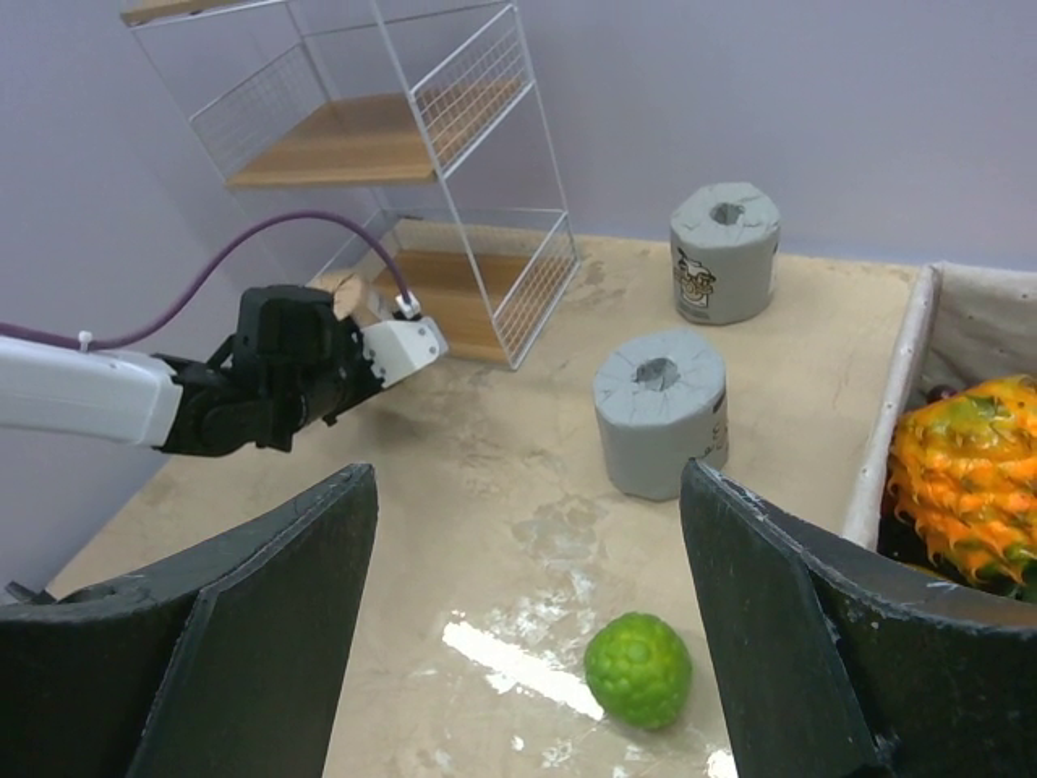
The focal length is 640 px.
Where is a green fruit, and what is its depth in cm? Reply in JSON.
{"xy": [635, 660], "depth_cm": 41.9}
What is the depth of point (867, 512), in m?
0.327
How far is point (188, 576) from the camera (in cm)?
8.1
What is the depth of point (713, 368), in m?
0.511
